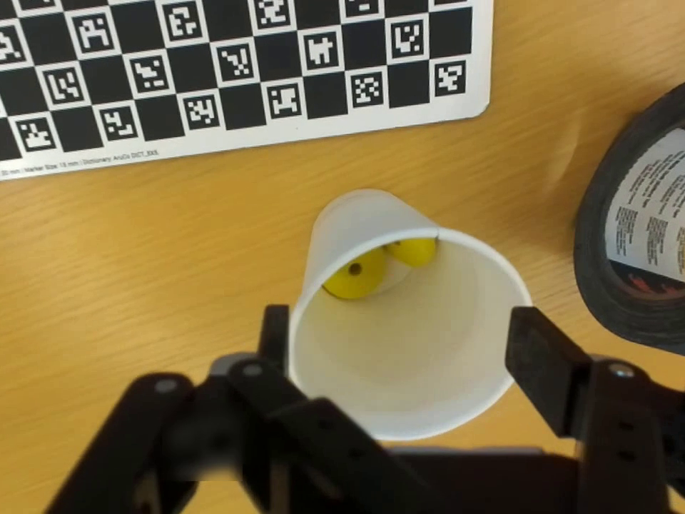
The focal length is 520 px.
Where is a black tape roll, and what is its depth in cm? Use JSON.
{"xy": [681, 148], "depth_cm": 24.5}
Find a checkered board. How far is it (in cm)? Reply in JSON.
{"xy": [6, 88], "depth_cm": 23.9}
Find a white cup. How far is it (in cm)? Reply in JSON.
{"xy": [396, 352], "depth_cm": 24.6}
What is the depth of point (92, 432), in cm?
33.1
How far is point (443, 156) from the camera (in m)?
0.269
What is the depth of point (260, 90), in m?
0.246
